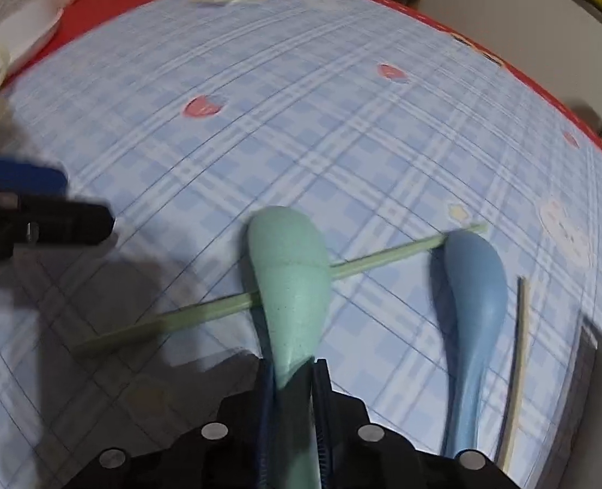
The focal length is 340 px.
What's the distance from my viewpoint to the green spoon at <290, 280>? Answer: 13.5 centimetres
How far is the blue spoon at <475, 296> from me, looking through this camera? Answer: 14.2 centimetres
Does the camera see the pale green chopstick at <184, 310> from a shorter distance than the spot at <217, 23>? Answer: yes
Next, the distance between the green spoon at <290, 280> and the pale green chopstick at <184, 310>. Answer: 5.0 centimetres
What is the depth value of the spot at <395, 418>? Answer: 12.7 centimetres
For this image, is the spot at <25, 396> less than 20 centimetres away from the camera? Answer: yes
